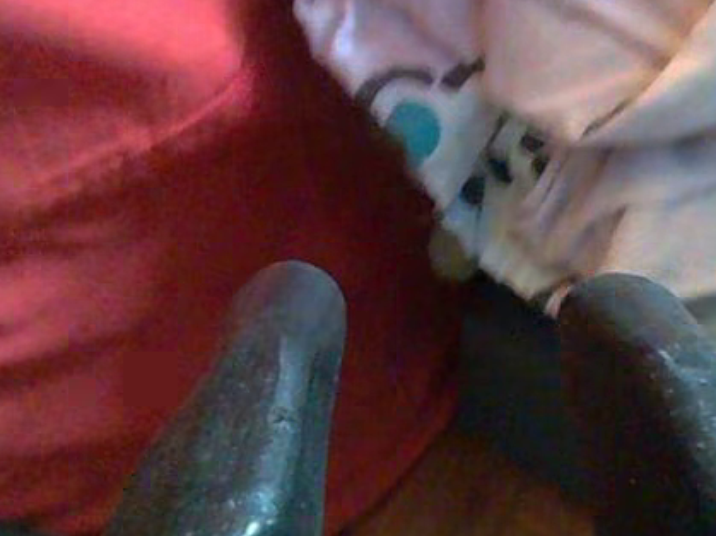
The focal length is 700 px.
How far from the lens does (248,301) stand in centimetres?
8.9

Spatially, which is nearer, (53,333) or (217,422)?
(217,422)

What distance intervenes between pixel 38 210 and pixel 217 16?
9.9cm

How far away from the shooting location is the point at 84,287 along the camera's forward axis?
0.941 ft

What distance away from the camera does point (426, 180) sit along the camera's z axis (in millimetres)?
291

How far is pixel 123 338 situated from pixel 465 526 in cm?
37.3

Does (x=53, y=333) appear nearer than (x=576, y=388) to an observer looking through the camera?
No

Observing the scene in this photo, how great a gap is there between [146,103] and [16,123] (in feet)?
0.159

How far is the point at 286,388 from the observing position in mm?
68

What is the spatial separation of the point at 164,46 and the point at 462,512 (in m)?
0.467

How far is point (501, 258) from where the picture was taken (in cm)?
33.8

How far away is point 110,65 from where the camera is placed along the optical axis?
0.753 ft

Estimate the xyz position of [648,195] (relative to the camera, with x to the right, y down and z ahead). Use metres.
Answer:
(0.107, -0.027, 0.248)

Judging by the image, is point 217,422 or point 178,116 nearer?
point 217,422

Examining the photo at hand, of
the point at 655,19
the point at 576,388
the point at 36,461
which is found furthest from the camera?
the point at 36,461

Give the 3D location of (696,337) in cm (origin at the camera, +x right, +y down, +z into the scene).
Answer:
(3.8, 0.8, 7.5)

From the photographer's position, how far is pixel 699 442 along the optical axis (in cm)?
6.1

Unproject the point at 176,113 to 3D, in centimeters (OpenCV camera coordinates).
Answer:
(-7.0, -5.9, 26.8)

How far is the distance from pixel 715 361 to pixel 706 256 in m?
0.208

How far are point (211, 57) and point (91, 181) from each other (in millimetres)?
66

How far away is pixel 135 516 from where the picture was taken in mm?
59

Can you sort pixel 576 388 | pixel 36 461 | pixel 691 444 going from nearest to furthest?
pixel 691 444, pixel 576 388, pixel 36 461

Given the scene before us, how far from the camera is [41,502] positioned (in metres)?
0.340
